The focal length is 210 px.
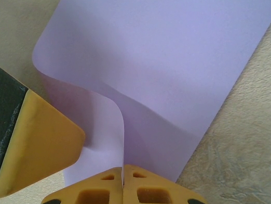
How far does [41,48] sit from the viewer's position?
0.392ft

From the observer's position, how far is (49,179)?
0.368 ft

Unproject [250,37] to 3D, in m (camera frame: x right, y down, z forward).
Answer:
(0.044, -0.025, 0.081)

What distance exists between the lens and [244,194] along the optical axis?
0.08 metres

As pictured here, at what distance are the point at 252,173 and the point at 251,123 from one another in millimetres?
18

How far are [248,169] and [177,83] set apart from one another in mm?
43

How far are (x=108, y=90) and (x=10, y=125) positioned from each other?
5.0cm

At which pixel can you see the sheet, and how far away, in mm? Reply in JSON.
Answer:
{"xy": [166, 46], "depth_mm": 92}

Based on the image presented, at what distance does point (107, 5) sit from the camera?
105mm

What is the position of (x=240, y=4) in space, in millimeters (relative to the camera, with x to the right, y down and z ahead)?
(42, -39, 83)

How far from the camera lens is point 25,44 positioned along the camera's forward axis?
12.5cm

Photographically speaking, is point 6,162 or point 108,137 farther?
point 108,137

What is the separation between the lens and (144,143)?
94 millimetres

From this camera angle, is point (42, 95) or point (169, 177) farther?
point (42, 95)

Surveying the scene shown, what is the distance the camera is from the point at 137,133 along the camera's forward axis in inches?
3.74

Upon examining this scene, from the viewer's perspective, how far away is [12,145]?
0.06 m

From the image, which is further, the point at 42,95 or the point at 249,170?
the point at 42,95

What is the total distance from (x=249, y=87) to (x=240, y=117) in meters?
0.01
